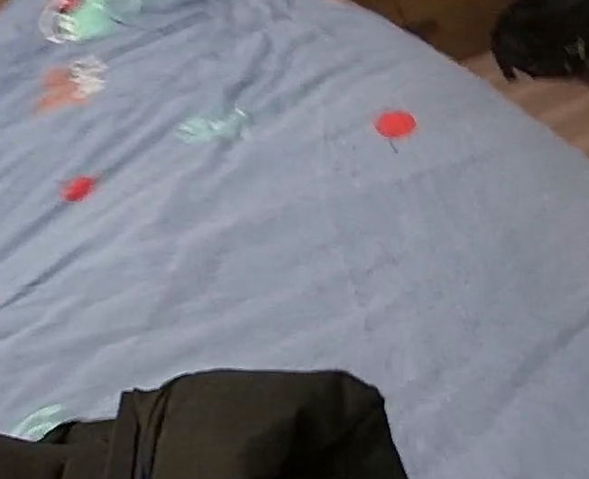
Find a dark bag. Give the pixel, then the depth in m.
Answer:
[559, 15], 1.101 m

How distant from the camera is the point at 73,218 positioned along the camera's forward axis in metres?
0.542

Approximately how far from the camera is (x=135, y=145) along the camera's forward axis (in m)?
0.609

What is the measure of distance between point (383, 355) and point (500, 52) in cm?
124.0

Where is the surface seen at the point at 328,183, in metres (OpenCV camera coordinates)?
(0.030, -0.048, 0.477)

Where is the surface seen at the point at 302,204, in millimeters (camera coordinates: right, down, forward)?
(7, -29, 467)

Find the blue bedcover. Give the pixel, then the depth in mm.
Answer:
[271,242], 443 mm

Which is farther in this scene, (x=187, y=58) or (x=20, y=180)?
(x=187, y=58)

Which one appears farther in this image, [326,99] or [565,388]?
[326,99]

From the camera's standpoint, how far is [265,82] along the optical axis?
63.8 cm

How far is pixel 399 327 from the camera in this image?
0.358 meters

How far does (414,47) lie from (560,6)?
713 mm

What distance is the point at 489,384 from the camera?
1.017 feet

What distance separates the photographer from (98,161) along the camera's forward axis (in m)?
0.609

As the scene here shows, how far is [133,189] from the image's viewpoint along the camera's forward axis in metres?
0.548

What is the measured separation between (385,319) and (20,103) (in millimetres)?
731

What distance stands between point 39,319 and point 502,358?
373 millimetres

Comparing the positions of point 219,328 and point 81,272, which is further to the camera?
point 81,272

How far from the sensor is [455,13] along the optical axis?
1.320m
